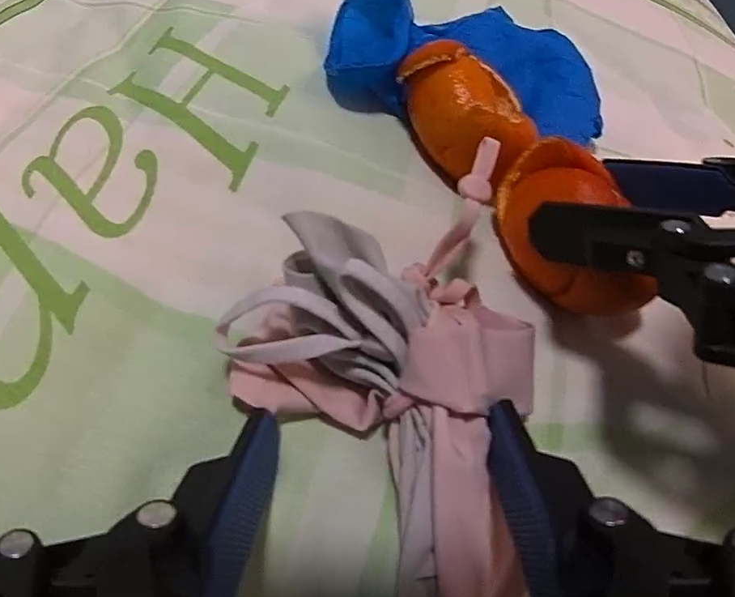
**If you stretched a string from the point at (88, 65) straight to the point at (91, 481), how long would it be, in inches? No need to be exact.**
That's roughly 7 inches.

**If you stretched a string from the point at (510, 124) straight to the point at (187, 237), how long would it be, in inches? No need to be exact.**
That's roughly 4 inches.

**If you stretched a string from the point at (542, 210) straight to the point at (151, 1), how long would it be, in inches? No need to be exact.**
That's roughly 9 inches.

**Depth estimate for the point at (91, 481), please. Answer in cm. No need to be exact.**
I'd say 10 centimetres.

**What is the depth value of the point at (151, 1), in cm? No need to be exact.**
Approximately 21 centimetres.

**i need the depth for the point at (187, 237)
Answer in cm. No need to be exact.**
The point at (187, 237) sits about 14 centimetres away.

